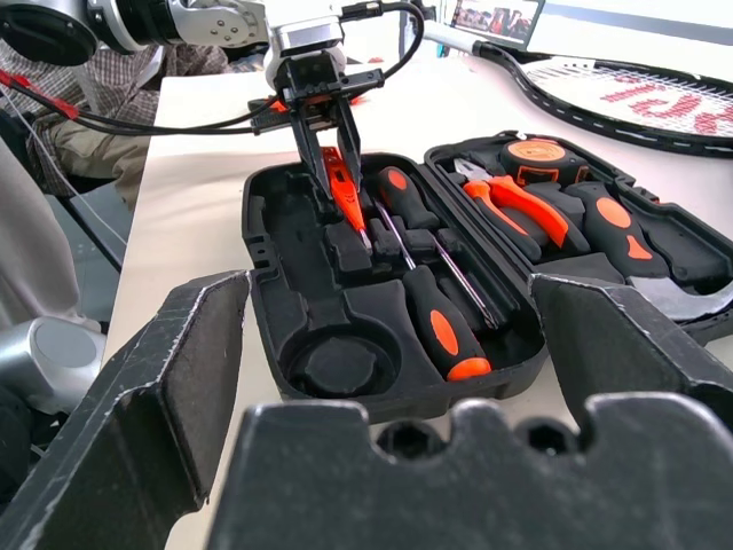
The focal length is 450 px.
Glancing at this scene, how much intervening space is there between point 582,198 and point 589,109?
27.0 centimetres

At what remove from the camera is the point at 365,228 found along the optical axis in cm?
31.3

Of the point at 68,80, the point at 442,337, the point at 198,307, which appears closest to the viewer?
the point at 198,307

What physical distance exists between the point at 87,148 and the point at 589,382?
4.733 feet

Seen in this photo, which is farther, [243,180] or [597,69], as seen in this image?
[597,69]

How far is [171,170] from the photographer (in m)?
0.44

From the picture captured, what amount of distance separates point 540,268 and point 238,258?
0.20m

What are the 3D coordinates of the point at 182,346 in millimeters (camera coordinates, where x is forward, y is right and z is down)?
(64, -25, 11)

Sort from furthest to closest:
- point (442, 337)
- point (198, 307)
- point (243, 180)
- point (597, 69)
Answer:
1. point (597, 69)
2. point (243, 180)
3. point (442, 337)
4. point (198, 307)

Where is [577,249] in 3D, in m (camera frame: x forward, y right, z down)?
(0.290, 0.140, -0.015)

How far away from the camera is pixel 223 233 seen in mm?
347

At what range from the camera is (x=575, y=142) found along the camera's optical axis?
0.50 meters

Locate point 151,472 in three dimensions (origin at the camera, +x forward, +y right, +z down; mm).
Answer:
(61, -29, 28)

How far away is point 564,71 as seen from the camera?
653 millimetres

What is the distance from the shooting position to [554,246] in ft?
0.98

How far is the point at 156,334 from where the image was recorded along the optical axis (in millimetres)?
66

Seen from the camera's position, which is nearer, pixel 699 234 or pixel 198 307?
pixel 198 307

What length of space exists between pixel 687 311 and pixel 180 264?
31.5cm

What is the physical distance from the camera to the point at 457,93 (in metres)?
0.65

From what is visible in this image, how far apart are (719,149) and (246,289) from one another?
0.53 meters

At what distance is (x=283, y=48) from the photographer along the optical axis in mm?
288

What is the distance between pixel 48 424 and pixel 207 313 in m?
0.41

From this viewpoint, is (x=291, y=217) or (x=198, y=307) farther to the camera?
(x=291, y=217)
